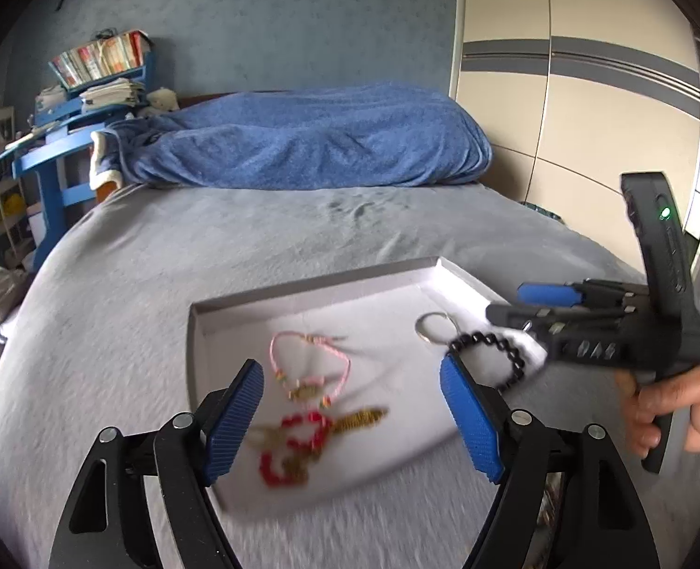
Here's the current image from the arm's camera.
> quick q: the surface at (543, 203) farther from cam than the surface at (475, 84)?
No
> How far does the camera sit from the surface at (533, 290)? Reply in plain English.
Roughly 0.213 m from the viewpoint.
> Estimate how far from the lens the surface at (487, 157) is. Reply in plain English.
Approximately 0.902 m.
> Say the depth of the surface at (554, 90). Reply in plain English.
Close to 0.938 m.
